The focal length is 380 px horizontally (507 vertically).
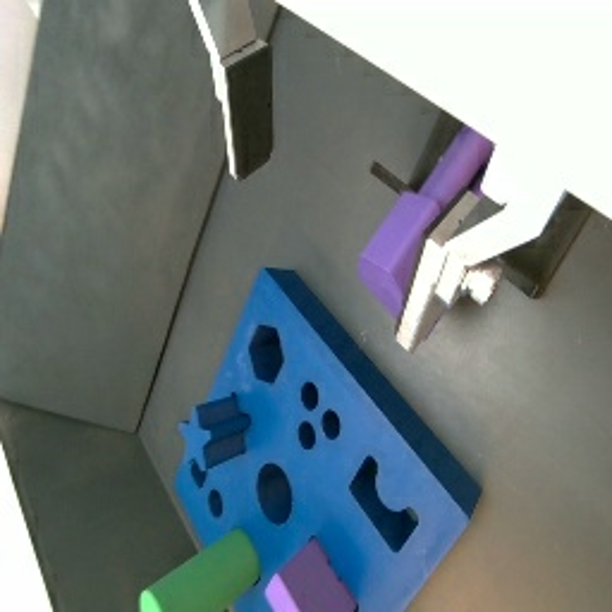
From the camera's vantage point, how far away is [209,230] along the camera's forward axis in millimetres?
467

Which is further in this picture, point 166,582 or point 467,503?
point 166,582

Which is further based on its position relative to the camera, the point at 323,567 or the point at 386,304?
the point at 323,567

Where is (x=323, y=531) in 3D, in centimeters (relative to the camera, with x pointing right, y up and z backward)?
(2.1, -14.2, -31.6)

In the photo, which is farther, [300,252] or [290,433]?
[300,252]

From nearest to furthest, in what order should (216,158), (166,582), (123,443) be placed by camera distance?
(166,582), (216,158), (123,443)

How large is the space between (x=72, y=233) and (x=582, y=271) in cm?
50.6

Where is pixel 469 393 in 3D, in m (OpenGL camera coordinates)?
(0.136, -0.051, -0.296)

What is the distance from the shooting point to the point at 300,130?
1.270ft

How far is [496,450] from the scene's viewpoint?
0.935 ft

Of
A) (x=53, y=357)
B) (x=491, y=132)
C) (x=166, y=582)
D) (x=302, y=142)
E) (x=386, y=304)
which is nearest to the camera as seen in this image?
(x=491, y=132)

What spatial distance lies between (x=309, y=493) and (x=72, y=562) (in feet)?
1.00

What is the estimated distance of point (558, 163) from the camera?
0.207 feet

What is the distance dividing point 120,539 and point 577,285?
513 millimetres

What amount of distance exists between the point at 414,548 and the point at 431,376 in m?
0.10

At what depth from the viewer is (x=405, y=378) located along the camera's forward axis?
326 mm

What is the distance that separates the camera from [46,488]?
46.4 cm

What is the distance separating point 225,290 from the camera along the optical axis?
45.1 cm

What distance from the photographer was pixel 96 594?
41.6cm

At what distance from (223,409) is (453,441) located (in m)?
0.20

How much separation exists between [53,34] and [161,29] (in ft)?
0.35

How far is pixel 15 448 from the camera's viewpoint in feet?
1.57

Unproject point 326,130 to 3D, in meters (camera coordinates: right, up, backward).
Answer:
(0.027, 0.132, -0.369)
